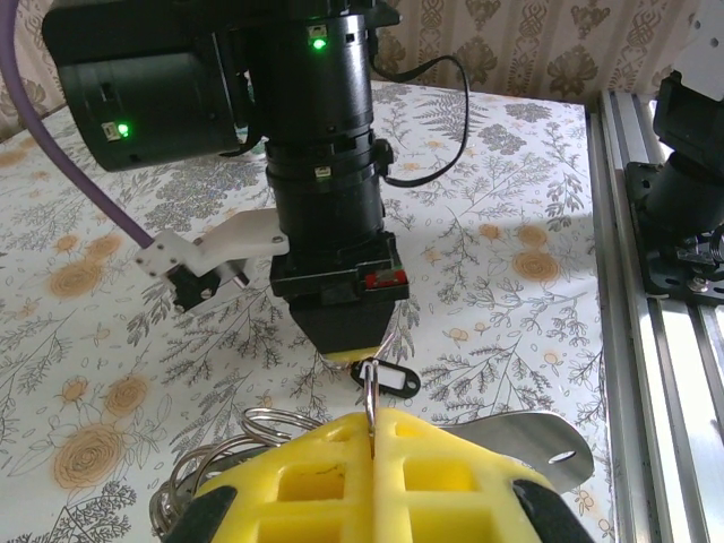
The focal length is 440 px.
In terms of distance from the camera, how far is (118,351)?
326mm

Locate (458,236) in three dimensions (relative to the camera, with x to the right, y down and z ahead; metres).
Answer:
(0.086, -0.033, 0.411)

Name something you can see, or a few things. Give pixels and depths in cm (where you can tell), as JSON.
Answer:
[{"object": "black key tag", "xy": [394, 377], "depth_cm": 30.2}, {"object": "keyring", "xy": [371, 390]}]

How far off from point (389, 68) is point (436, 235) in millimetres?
408

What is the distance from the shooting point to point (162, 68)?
168mm

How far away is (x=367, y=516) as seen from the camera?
0.057 metres

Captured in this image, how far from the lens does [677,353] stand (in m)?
0.318

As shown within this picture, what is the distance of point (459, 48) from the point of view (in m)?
0.648

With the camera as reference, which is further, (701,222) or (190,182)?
(190,182)

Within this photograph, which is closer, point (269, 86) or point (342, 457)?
point (342, 457)

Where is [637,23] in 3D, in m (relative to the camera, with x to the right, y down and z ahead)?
(0.351, -0.322, 0.564)

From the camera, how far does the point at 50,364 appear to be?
1.044ft

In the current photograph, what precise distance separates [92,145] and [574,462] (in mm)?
293

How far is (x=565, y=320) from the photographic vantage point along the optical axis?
1.118ft

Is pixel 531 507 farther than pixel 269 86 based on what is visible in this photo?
No

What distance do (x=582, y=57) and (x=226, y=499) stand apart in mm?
716

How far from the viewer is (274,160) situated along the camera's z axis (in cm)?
20.9

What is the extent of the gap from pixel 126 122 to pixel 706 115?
380 millimetres
